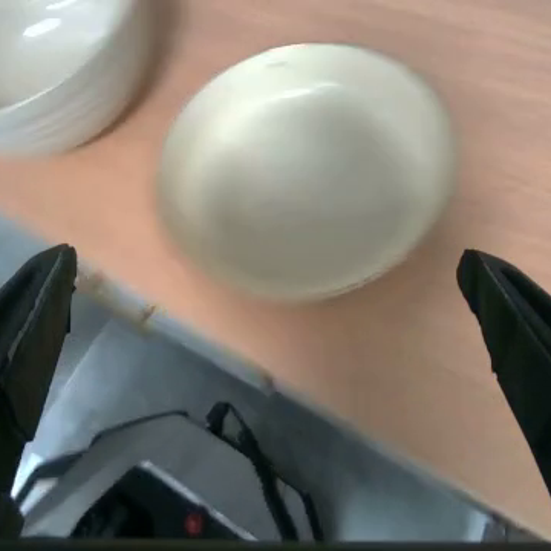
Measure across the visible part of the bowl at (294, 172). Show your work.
Physical size ≈ 15.8 cm
Edges: (158, 172), (453, 172)
Size in the image = 453 − 158 = 295 px
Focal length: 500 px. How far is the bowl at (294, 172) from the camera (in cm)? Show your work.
Distance from the camera = focal length × physical size ÷ size in the image = 500 × 15.8 ÷ 295 = 26.8 cm
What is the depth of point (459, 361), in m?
0.225
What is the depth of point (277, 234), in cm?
26.8
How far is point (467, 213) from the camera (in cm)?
25.4
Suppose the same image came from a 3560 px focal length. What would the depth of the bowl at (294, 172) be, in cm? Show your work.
Distance from the camera = focal length × physical size ÷ size in the image = 3560 × 15.8 ÷ 295 = 190.7 cm
